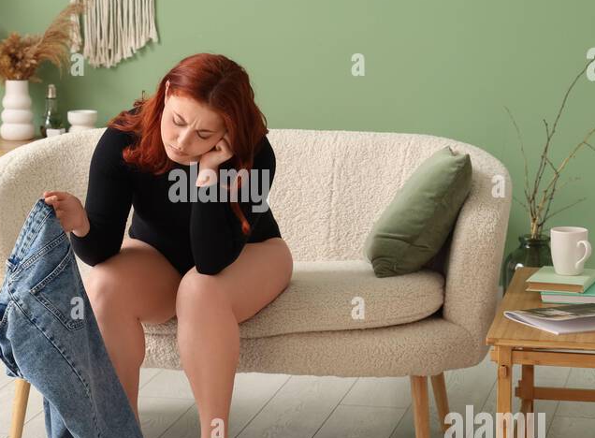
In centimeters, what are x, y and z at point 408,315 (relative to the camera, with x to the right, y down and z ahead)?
(25, 22, 322)

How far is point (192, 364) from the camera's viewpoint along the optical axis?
3.01 meters

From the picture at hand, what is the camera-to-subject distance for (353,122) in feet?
16.0

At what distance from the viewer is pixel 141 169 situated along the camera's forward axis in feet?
10.1

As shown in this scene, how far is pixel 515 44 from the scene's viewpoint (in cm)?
471

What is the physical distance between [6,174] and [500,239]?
1192 millimetres

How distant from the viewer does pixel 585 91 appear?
468cm

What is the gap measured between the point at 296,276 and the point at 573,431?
0.82 meters

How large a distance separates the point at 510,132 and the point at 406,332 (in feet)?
5.58

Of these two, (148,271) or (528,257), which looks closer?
(148,271)

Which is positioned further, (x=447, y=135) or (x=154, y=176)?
(x=447, y=135)

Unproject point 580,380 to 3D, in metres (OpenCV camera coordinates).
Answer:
(0.79, 0.45, 4.01)

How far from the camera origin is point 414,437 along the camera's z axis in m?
3.54

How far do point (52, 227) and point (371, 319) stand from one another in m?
0.76

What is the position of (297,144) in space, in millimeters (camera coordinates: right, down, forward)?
(-2, -198, 3793)

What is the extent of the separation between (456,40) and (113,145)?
6.36 feet

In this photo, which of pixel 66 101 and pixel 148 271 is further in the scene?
pixel 66 101

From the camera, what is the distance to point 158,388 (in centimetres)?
392

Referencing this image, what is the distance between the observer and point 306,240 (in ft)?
12.4

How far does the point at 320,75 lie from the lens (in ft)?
16.0

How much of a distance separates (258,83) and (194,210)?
1953 mm
